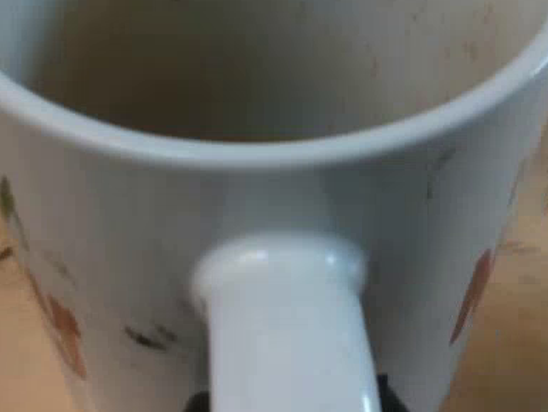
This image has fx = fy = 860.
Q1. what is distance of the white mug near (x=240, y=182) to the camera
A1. ~8.9 centimetres

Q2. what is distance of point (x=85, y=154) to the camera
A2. ~8.9 centimetres

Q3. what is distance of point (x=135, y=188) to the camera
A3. ~9.1 centimetres

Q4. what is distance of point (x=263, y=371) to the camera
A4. ~8.4 centimetres

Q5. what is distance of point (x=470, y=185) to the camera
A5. ~10.3 centimetres

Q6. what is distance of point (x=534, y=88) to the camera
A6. ~10.1 centimetres

